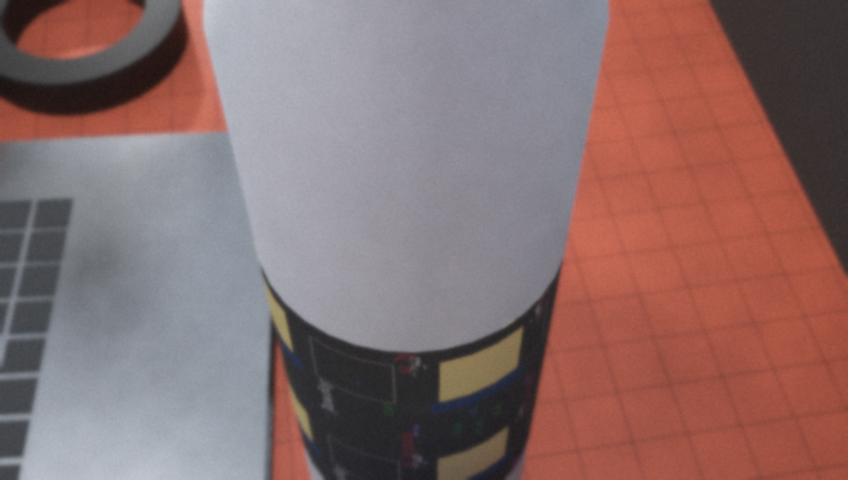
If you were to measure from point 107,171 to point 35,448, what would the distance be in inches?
5.63

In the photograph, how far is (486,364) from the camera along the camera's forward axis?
0.877 ft

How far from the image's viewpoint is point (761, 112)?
51.3 cm

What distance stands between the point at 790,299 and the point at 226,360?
0.251 metres

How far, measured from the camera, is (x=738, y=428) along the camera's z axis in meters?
0.407

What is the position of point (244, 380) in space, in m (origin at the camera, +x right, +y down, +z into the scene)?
(-0.074, 0.058, 0.407)

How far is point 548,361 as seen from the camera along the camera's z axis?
42.6 centimetres

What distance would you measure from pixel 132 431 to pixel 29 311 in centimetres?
7.8

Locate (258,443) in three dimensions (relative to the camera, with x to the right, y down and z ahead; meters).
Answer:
(-0.065, 0.080, 0.390)

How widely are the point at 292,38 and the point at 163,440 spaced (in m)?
0.249

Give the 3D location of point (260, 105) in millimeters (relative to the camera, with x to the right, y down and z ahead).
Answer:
(-32, -27, 195)

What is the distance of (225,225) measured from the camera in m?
0.455

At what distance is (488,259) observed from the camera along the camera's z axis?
0.742 ft

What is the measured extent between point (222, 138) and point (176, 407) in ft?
0.480

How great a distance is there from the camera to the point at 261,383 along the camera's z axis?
40.6 centimetres

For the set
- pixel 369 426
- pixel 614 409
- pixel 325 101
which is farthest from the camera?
pixel 614 409

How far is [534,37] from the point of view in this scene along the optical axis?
0.189 m

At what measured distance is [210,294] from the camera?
432 millimetres

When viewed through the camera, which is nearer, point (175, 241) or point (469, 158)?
point (469, 158)

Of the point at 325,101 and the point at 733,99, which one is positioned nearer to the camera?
the point at 325,101

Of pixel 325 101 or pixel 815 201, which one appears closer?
pixel 325 101

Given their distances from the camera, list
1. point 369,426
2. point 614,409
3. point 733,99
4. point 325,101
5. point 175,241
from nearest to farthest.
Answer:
point 325,101 < point 369,426 < point 614,409 < point 175,241 < point 733,99

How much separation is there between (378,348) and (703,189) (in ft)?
0.917
